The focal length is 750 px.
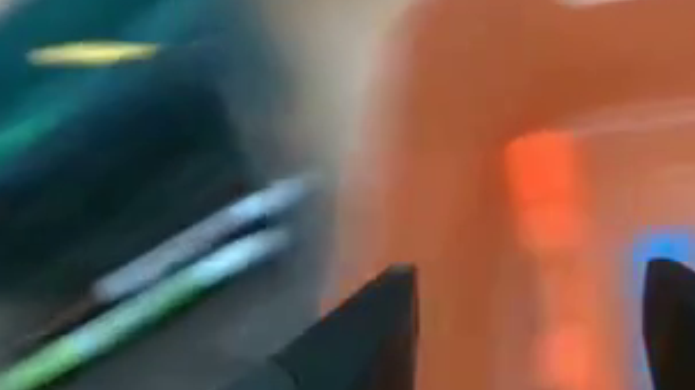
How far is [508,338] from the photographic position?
237 mm

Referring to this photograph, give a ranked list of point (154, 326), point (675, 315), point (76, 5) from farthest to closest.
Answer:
point (76, 5) > point (154, 326) > point (675, 315)

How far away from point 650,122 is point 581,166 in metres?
0.028

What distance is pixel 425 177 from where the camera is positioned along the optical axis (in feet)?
0.729

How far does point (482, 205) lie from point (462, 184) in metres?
0.014

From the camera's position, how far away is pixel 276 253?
29.8 centimetres

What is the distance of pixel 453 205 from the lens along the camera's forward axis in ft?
0.770

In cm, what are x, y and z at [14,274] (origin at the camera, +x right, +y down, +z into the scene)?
(-13.1, 3.1, 32.0)

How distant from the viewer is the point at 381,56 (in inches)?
12.65

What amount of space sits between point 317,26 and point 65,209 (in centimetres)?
13.5

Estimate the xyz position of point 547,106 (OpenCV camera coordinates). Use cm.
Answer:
(7.0, -3.1, 25.1)

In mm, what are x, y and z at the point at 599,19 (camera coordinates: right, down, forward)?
(79, -55, 221)

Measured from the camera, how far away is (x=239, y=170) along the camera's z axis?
0.322 m

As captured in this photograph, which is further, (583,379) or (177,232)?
(177,232)

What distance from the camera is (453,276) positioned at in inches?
9.07

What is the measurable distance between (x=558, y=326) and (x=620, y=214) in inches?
1.74

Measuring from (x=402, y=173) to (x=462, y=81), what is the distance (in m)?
0.040

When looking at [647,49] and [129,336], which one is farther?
[129,336]

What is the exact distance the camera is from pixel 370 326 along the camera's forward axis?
0.274ft

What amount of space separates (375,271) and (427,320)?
3.0 centimetres

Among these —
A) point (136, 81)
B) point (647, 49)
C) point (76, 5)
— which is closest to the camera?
point (647, 49)

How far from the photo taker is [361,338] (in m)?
0.080
